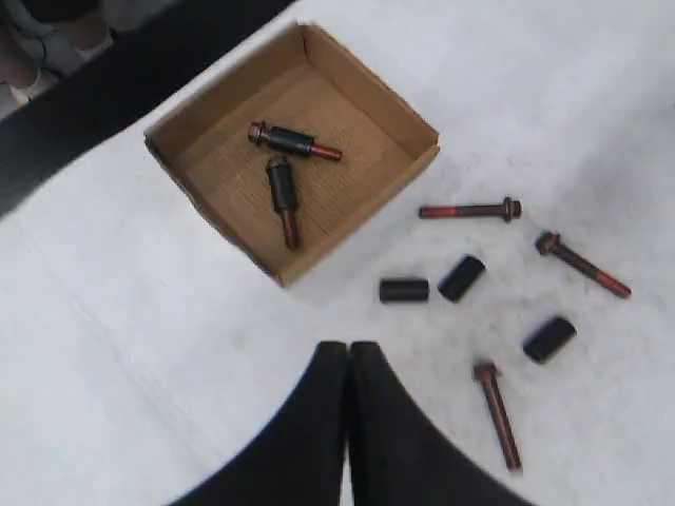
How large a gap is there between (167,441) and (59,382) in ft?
0.262

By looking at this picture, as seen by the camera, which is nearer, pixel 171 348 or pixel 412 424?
pixel 412 424

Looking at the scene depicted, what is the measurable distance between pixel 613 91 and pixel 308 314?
0.974 ft

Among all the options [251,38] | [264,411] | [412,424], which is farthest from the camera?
[251,38]

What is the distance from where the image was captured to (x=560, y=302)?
36.3 cm

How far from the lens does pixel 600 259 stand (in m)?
0.373

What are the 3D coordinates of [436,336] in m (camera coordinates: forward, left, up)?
(0.353, -0.066, -0.072)

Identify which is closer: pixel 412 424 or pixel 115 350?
pixel 412 424

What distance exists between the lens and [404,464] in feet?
0.229

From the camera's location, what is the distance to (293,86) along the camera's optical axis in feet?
1.337

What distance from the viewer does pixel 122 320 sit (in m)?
0.350

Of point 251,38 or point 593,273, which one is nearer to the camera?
point 593,273

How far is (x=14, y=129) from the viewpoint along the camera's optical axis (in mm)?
391

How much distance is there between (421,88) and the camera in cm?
41.2

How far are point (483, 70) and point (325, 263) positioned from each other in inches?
8.00

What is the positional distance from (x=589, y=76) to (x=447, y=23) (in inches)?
4.73

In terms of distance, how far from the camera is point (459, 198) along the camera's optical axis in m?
0.384

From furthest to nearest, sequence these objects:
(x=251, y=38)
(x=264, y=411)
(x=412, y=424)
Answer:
(x=251, y=38), (x=264, y=411), (x=412, y=424)

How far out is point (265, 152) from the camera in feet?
1.278

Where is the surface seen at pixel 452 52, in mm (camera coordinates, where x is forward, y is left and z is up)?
(423, -93, 144)

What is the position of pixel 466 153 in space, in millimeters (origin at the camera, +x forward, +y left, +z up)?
(396, -97, 59)

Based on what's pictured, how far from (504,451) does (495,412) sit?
0.92 inches

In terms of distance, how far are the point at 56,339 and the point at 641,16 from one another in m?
0.513
